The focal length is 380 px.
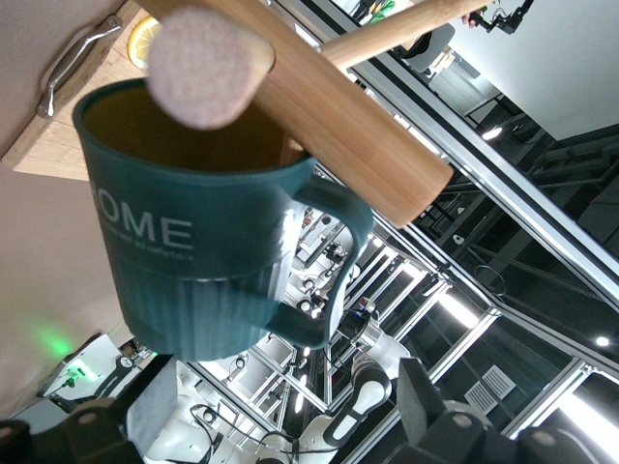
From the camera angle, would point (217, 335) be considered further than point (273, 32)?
Yes

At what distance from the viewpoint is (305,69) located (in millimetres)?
103

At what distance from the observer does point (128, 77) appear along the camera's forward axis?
40.1 centimetres

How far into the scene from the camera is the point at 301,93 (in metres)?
0.104

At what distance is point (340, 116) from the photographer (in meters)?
0.102

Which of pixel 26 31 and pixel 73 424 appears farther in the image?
pixel 26 31

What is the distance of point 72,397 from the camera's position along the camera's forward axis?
1071 millimetres

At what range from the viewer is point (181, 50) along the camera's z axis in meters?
0.093

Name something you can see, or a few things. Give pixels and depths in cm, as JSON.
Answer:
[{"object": "cup", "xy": [203, 250], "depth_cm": 12.0}]

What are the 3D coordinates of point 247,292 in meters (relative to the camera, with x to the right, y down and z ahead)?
(-0.024, 0.021, 0.140)

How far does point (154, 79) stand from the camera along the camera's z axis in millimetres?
95

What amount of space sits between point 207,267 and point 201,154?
0.190ft

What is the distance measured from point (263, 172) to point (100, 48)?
13.69 inches

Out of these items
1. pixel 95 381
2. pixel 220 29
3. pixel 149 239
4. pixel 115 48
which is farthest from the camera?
pixel 95 381

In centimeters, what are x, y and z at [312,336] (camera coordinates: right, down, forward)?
(0.0, 4.3, 15.9)

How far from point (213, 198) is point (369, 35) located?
76mm

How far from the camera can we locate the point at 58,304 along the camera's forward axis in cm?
71.4

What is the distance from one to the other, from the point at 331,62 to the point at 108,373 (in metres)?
1.221
